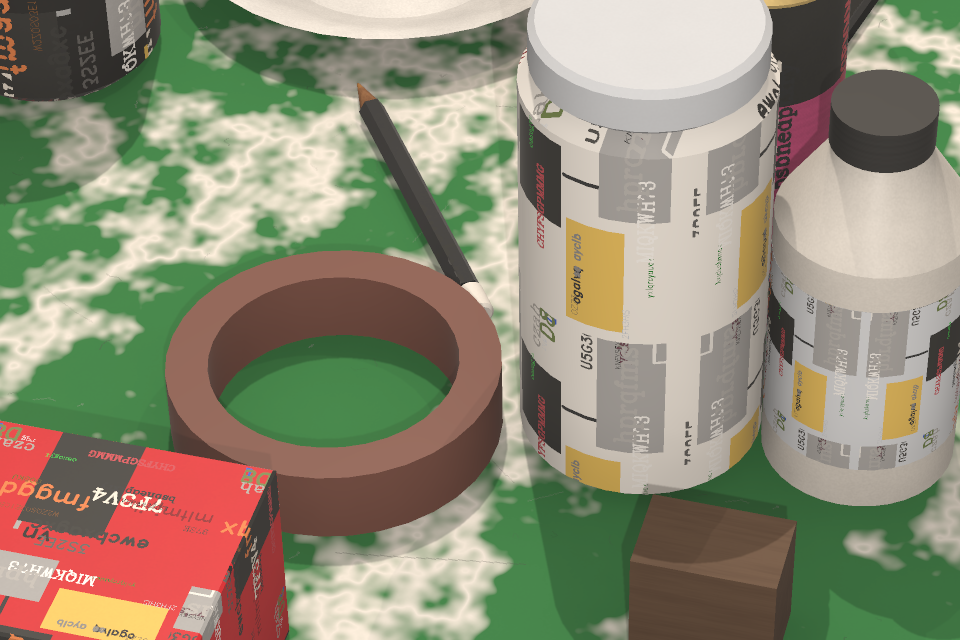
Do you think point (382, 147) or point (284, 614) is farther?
point (382, 147)

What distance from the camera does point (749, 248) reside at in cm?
92.9

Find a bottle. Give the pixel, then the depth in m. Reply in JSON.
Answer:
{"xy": [866, 302], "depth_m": 0.926}

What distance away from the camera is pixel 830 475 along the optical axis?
0.973 meters

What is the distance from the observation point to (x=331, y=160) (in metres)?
1.104

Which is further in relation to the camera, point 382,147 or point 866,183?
point 382,147

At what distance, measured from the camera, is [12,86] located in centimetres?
112.0

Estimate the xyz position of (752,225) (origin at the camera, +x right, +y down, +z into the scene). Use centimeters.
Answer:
(7.6, -2.6, 92.5)

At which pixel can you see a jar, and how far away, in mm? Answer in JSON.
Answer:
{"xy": [645, 236], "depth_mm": 909}

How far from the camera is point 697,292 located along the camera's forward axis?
926 millimetres

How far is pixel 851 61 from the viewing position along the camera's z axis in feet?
3.741

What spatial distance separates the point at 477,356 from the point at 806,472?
0.105m

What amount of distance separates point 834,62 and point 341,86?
0.726 ft

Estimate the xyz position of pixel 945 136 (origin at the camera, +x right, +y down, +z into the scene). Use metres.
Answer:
(0.156, -0.062, 1.109)

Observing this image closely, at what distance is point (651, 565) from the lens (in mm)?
911

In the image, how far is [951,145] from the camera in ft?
3.625

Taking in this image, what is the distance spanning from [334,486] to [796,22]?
190 millimetres

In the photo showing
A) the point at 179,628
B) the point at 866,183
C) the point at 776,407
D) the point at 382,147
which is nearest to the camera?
the point at 179,628
